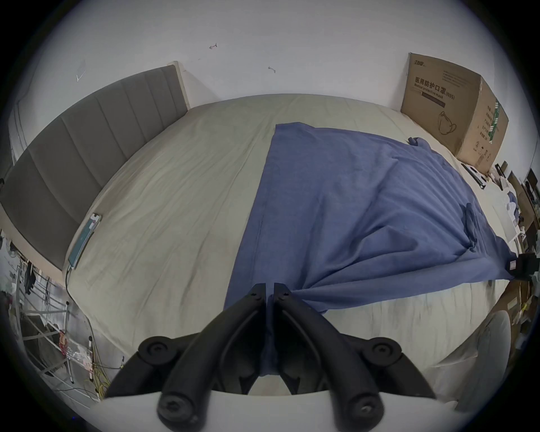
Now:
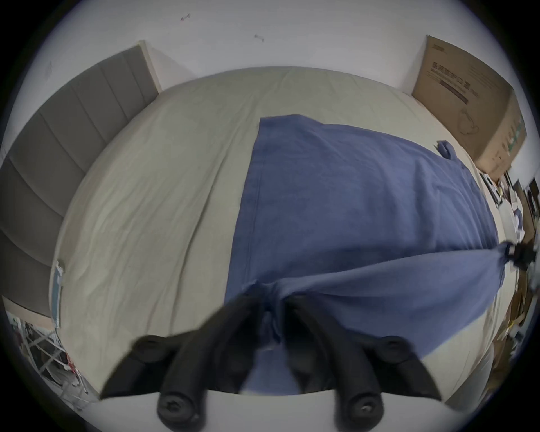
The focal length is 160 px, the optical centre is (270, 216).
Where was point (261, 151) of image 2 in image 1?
[277, 140]
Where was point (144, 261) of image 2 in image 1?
[202, 185]
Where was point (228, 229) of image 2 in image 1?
[260, 168]
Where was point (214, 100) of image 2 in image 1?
[242, 115]
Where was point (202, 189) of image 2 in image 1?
[243, 154]
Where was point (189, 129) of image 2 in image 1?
[228, 130]
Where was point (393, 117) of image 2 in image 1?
[371, 124]
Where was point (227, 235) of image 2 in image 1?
[260, 170]
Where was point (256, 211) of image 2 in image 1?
[275, 161]
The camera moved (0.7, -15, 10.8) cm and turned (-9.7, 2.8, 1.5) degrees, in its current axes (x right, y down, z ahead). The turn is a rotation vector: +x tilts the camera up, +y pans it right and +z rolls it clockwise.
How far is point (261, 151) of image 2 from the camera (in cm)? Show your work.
Same point in image 1: (277, 140)
Lens distortion: too large to triangulate
Depth ≈ 21.2 cm
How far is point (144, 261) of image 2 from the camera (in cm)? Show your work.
Same point in image 1: (202, 185)
Lens distortion: too large to triangulate
Depth ≈ 14.5 cm
